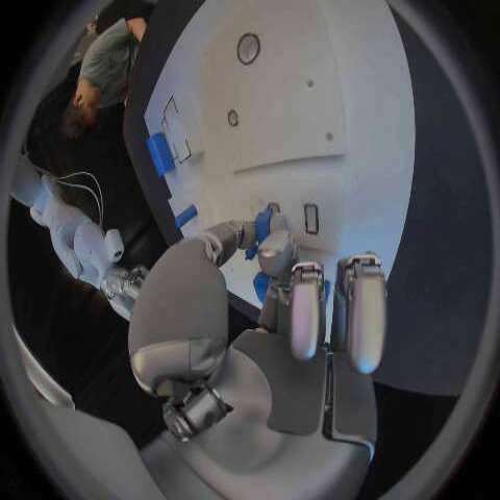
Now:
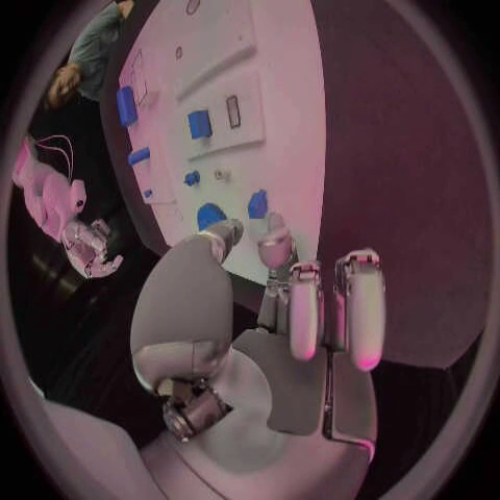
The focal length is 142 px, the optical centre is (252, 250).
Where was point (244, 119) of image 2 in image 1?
[322, 230]
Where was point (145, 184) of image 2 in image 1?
[189, 232]
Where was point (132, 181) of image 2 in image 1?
[170, 219]
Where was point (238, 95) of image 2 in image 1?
[319, 206]
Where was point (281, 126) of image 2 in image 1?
[357, 243]
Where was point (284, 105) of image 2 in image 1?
[364, 226]
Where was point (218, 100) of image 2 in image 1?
[292, 199]
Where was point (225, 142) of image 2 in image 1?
[298, 241]
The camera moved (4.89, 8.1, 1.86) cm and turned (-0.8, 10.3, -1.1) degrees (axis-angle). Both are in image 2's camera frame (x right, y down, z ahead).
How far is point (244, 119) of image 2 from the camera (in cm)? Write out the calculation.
In image 1: (322, 230)
Lens distortion: too large to triangulate
Depth ≈ 10.8 cm
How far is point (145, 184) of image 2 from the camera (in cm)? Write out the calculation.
In image 1: (189, 232)
Lens distortion: too large to triangulate
Depth ≈ 25.7 cm
